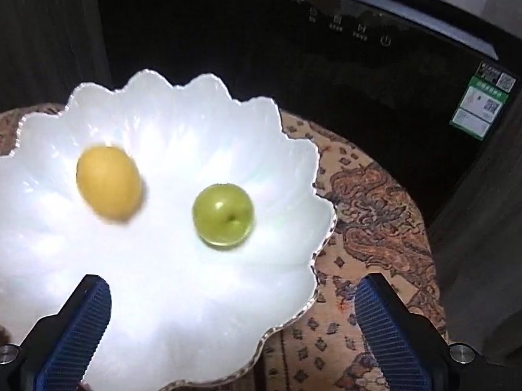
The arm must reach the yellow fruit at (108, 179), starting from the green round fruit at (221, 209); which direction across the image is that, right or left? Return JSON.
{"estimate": "left"}
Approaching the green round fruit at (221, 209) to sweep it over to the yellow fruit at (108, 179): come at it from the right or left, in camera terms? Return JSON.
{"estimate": "right"}
